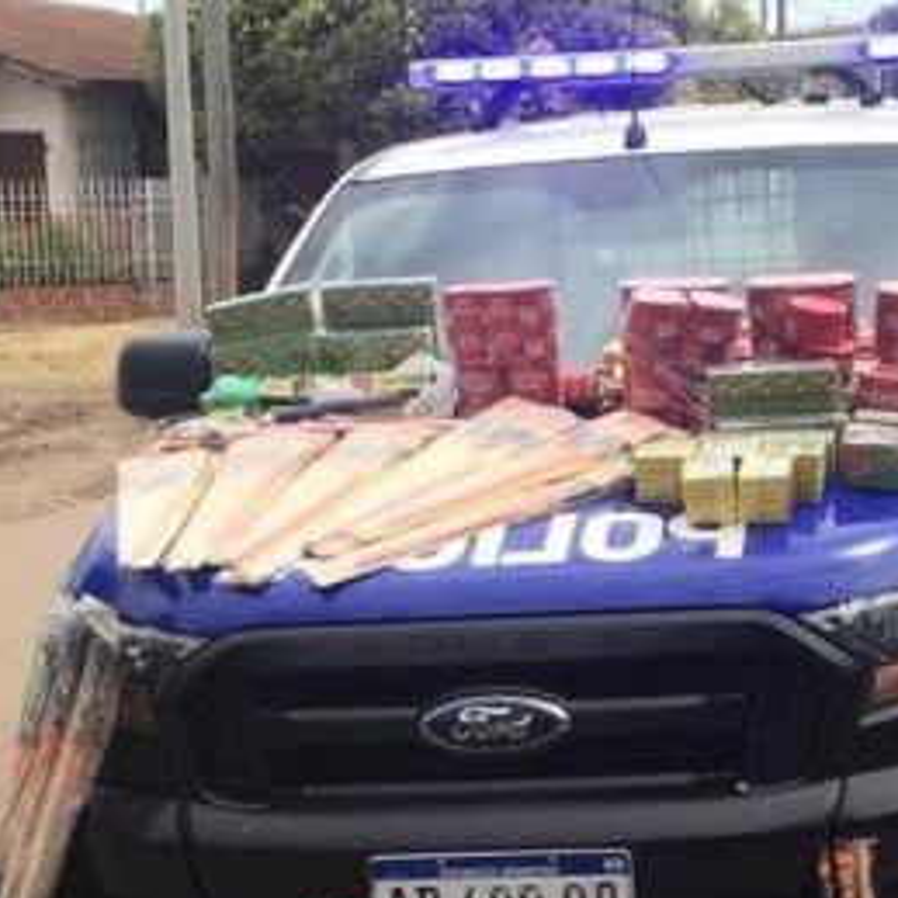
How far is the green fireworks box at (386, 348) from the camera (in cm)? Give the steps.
Edge pixels: (318, 351), (442, 351)
Physical size: about 27.7 cm
Size in the image = 442 - 318 = 124 px
Focal length: about 2830 px
Distance = focal length * physical size / size in the image = 2830 * 27.7 / 124 = 632.2 cm
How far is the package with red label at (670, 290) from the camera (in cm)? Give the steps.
Edge pixels: (618, 291), (728, 279)
Physical size: about 25.0 cm
Size in the image = sqrt((728 - 618)^2 + (291 - 279)^2) = 111 px
Distance = focal length * physical size / size in the image = 2830 * 25.0 / 111 = 637.4 cm
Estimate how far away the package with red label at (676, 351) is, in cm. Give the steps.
Edge pixels: (684, 285), (684, 431)
Physical size: about 30.1 cm
Size in the image = 431 - 285 = 146 px
Distance = focal length * physical size / size in the image = 2830 * 30.1 / 146 = 583.4 cm
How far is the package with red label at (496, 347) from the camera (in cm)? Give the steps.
Edge pixels: (486, 283), (486, 408)
Physical size: about 26.9 cm
Size in the image = 408 - 283 = 125 px
Distance = focal length * physical size / size in the image = 2830 * 26.9 / 125 = 609.0 cm
